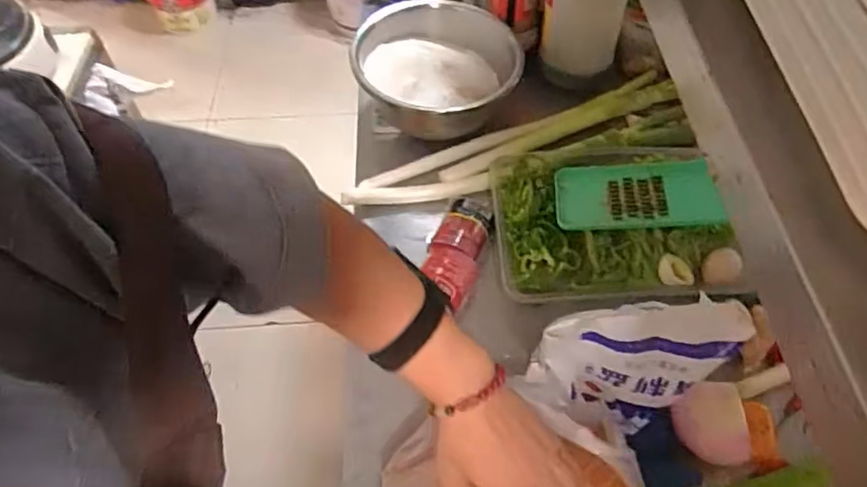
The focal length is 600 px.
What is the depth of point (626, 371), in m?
0.51
